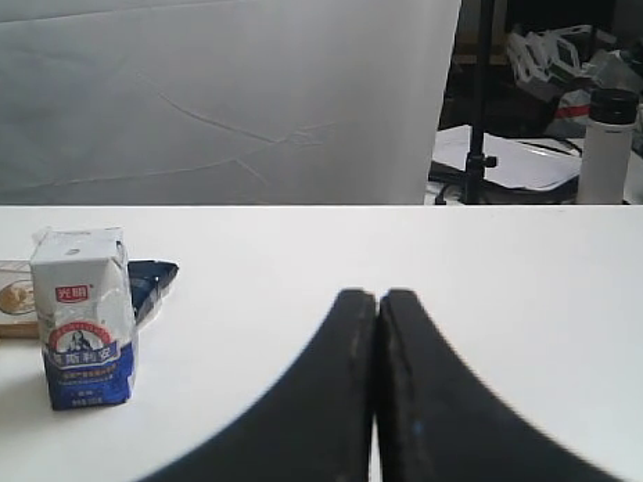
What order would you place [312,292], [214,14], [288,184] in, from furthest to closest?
[288,184] → [214,14] → [312,292]

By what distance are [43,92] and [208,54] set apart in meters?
0.252

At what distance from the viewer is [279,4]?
3.315ft

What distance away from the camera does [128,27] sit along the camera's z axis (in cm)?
100.9

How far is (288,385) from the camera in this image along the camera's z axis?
0.085m

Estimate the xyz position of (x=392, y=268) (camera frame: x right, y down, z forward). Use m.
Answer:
(0.063, 0.024, 0.604)

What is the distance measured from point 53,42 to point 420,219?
0.647 meters

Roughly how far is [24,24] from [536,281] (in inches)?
32.35

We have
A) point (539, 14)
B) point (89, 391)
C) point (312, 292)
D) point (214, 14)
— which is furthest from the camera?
point (539, 14)

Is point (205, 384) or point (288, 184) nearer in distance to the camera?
point (205, 384)

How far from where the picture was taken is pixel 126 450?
0.414 meters

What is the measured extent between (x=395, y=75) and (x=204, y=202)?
0.377m

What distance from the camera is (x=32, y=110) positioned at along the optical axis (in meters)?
1.060

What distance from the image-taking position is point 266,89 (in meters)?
1.063

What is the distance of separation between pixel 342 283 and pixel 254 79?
0.568m

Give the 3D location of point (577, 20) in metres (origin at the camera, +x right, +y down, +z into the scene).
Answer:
(1.869, -1.614, 4.802)

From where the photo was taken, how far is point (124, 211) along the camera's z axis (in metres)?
0.710

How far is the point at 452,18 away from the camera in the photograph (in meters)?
1.050

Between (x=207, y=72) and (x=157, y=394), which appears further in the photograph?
(x=207, y=72)

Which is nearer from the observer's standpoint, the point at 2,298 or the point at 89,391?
the point at 89,391

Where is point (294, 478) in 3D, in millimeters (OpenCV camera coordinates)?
(-2, 21, 62)

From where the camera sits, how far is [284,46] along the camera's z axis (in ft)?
3.402

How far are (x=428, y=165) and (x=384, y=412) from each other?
1071 millimetres
